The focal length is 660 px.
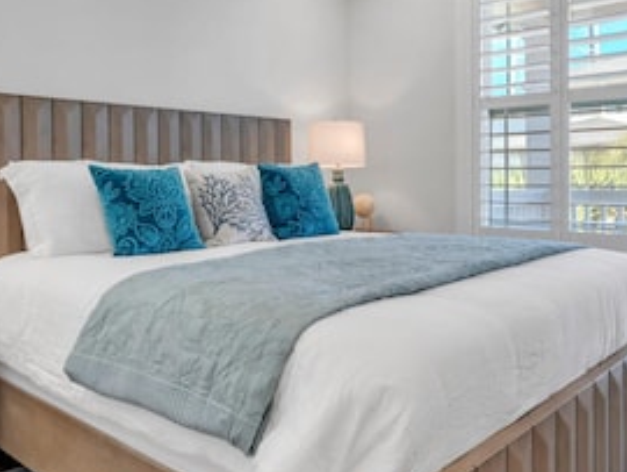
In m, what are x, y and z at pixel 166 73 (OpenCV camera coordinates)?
(-0.83, -0.92, 3.56)

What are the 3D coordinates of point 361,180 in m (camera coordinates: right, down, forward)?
(0.34, -0.43, 4.81)

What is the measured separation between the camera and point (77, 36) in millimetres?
3129

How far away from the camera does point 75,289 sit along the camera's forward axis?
2058 mm

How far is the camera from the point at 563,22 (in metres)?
3.71

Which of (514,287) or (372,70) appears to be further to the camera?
(372,70)

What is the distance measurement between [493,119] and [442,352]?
294 centimetres

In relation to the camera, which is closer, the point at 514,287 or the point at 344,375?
the point at 344,375

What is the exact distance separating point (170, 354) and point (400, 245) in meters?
1.29

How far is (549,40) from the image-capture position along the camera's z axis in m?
3.78

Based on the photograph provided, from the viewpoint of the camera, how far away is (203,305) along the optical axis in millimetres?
1644

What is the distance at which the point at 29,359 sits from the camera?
2.17 meters

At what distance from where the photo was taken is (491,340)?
159cm

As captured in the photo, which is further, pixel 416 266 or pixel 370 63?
pixel 370 63

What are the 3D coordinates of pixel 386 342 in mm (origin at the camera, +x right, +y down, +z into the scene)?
(147, 213, 1394)

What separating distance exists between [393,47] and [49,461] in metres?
3.42

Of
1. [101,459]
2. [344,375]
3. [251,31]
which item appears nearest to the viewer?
[344,375]

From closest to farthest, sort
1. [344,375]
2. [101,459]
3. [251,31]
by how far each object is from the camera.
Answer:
1. [344,375]
2. [101,459]
3. [251,31]

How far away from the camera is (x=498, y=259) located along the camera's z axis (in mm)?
2267

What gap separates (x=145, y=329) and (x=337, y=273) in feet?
1.92

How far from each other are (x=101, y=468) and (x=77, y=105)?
182 centimetres

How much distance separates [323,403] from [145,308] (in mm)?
649

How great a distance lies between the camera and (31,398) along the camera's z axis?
2291mm
